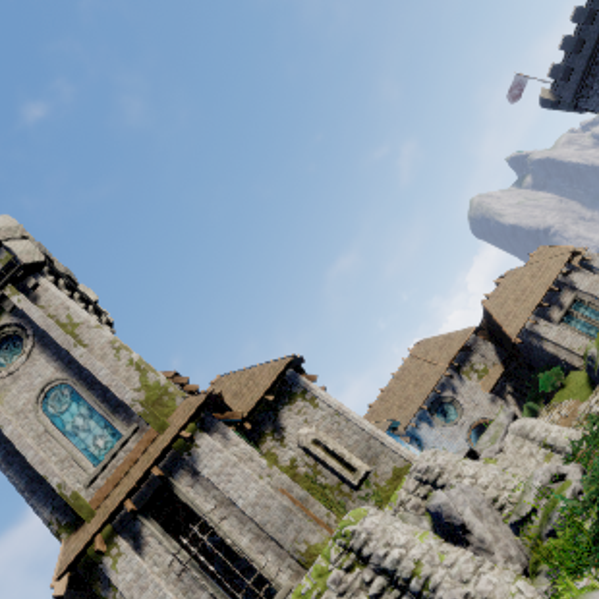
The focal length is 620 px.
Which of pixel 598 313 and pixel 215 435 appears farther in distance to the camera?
pixel 598 313

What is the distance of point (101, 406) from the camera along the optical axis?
21.0 metres

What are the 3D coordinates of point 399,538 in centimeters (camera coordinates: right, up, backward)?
(245, -594, -1598)

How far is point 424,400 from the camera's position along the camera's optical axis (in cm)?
3956

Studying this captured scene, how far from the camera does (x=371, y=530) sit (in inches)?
643

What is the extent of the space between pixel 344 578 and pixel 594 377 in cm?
2099

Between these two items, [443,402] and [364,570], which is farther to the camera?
[443,402]

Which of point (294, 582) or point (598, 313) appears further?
point (598, 313)

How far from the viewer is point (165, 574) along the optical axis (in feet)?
58.9

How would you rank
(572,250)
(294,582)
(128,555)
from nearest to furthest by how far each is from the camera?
(294,582), (128,555), (572,250)

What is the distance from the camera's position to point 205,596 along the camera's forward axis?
17418mm

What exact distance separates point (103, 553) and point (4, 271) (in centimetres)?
1255

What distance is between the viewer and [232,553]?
2005 centimetres

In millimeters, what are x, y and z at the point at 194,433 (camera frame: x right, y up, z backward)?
(-3363, -4169, -19581)

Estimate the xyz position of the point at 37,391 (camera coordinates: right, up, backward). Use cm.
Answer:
(-950, -326, -2217)

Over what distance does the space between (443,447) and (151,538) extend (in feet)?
77.8

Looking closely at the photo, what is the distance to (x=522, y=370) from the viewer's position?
39317 mm

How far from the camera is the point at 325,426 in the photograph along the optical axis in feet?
72.2

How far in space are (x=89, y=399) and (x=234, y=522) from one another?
6.99 m

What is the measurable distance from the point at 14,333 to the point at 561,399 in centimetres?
2765

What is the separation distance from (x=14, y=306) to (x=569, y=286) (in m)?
31.0

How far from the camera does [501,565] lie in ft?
49.8

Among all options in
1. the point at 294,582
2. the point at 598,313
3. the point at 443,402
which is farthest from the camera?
the point at 443,402
